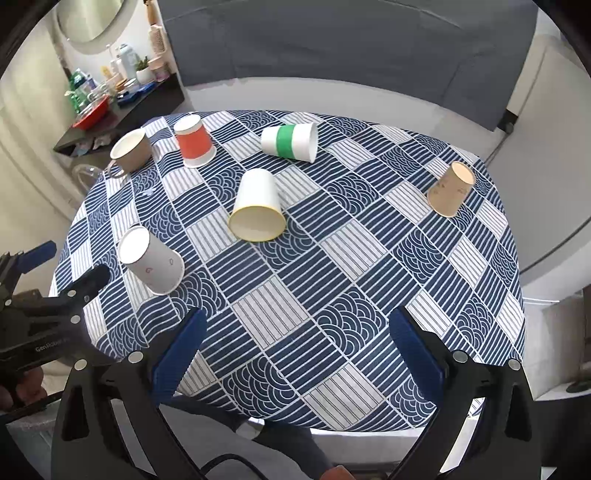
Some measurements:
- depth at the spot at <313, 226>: 13.5 inches.
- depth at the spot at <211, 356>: 10.2 inches.
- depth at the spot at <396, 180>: 15.2 inches.
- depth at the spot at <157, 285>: 10.7 inches.
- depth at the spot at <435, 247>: 12.6 inches.
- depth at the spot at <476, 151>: 24.0 inches.
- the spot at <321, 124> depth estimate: 18.1 inches.
